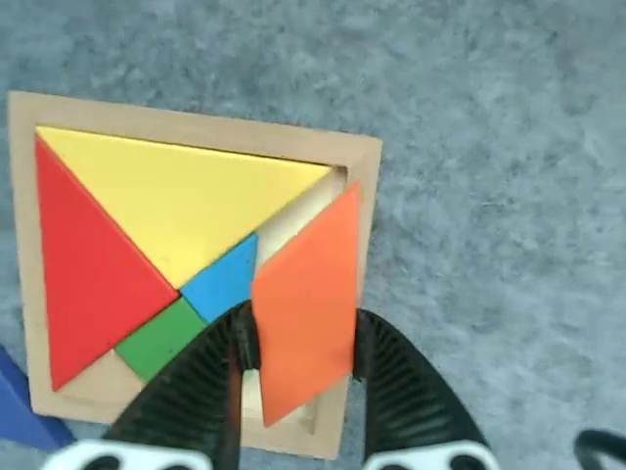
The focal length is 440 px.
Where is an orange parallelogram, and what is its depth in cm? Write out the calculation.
Position in the image: (305, 299)
Opposite edges: (251, 302), (356, 304)
Size in pixels = √((356 − 251)² + (304 − 302)²) = 105 px
Physical size ≈ 2.8 cm
Distance from the camera = focal length × physical size ÷ size in pixels = 440 × 2.8 ÷ 105 = 11.7 cm
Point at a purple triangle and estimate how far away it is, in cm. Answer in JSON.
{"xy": [20, 405], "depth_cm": 17.3}
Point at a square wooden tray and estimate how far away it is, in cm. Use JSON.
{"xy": [367, 158], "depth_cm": 13.9}
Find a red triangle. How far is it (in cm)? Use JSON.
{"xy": [83, 265], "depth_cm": 15.5}
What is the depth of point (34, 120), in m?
0.144
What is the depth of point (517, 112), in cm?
14.0
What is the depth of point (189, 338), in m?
0.160
